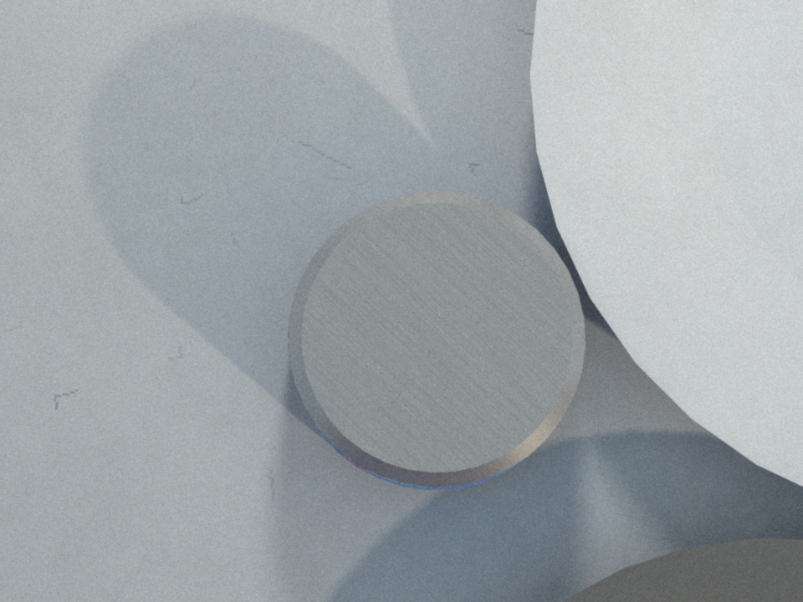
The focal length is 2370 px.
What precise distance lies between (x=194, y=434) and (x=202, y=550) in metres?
0.03

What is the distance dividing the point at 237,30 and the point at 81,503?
0.491 ft

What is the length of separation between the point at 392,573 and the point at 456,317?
0.271 ft

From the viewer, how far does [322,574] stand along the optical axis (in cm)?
70.1

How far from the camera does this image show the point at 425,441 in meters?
0.67

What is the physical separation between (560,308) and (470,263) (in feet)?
0.09

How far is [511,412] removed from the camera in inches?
26.42

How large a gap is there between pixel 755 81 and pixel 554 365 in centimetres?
11.3

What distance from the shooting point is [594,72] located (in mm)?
700

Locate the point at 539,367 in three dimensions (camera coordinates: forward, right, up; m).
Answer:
(0.672, 0.039, -0.019)

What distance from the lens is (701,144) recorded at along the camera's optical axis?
71.0cm

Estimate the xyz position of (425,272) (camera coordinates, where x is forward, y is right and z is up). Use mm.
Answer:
(675, 7, 8)

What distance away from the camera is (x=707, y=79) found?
0.71 m

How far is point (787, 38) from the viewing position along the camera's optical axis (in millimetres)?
715

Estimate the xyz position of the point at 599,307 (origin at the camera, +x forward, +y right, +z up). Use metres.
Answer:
(0.685, 0.057, -0.002)

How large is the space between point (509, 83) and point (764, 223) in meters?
0.09

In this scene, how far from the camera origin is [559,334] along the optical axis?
674mm

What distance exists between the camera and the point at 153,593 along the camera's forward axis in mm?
700
